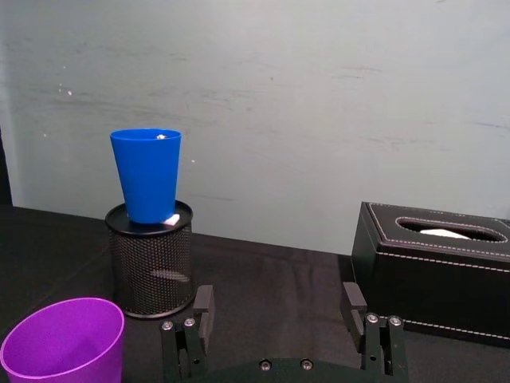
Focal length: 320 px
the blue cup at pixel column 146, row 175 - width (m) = 0.052
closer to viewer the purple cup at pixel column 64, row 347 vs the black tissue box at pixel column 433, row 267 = purple cup
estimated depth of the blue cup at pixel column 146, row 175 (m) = 0.272
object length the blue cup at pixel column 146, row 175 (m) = 0.095
